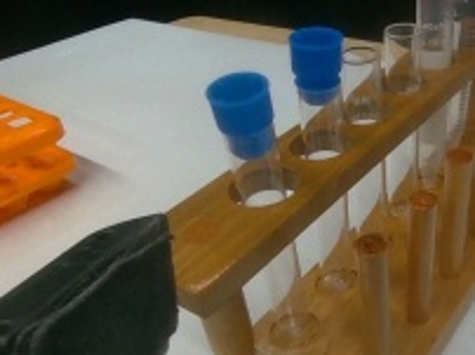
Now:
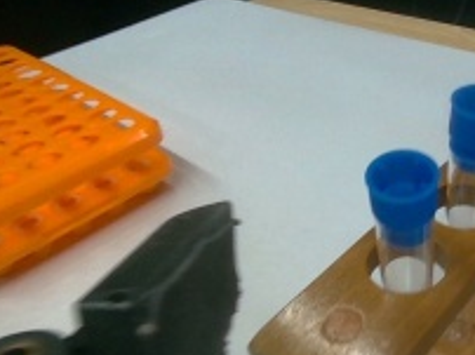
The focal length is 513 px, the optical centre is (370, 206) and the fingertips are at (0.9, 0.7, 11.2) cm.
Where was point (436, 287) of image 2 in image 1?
[284, 201]
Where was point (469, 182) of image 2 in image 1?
[321, 127]
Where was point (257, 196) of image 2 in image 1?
[164, 190]
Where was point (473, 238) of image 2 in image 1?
[323, 165]
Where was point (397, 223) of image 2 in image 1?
[235, 130]
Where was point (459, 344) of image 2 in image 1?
[341, 288]
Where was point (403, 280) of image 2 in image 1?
[258, 201]
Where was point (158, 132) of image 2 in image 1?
[59, 128]
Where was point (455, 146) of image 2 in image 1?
[299, 82]
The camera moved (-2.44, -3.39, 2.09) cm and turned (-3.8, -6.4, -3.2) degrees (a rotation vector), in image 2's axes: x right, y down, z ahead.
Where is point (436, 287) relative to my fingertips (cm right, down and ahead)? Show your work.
Same point in image 1: (284, 201)
Lens distortion: small
With the camera's turn undone = (284, 201) rotated by (3.8, 6.4, 3.2) degrees = (343, 164)
Shift in y = 164 - 287 = -123 px
Pixels from centre = 164 - 206 = -42 px
Depth = (focal length × move down - pixels from centre × move ahead) / shift = (513 × (-3.39) - (-42) × 2.09) / (-123) = (-1739.07 - (-87.78)) / (-123) = -1651.29 / (-123) = 13.4 cm
Right of the camera = (x - centre x) × depth / focal length = (436 - 370) × 13.4 / 513 = 1.7 cm
Down from the camera = (y - centre y) × depth / focal length = (287 - 206) × 13.4 / 513 = 2.1 cm
From the fingertips = (right, down, depth) - fingertips = (1.7, 2.1, 13.4) - (0.9, 0.7, 11.2) = (0.8, 1.4, 2.2) cm
Would the fingertips close on that exact spot? no
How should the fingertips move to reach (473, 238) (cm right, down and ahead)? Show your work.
Same point in image 1: (323, 165)
Lens distortion: small
With the camera's turn undone = (323, 165) rotated by (3.8, 6.4, 3.2) degrees = (384, 130)
Shift in y = 130 - 238 = -108 px
Pixels from centre = 130 - 206 = -76 px
Depth = (focal length × move down - pixels from centre × move ahead) / shift = (513 × (-3.39) - (-76) × 2.09) / (-108) = (-1739.07 - (-158.84)) / (-108) = -1580.23 / (-108) = 14.6 cm
Right of the camera = (x - centre x) × depth / focal length = (473 - 370) × 14.6 / 513 = 2.9 cm
Down from the camera = (y - centre y) × depth / focal length = (238 - 206) × 14.6 / 513 = 0.9 cm
From the fingertips = (right, down, depth) - fingertips = (2.9, 0.9, 14.6) - (0.9, 0.7, 11.2) = (2.0, 0.2, 3.4) cm
Would the fingertips close on that exact spot? no
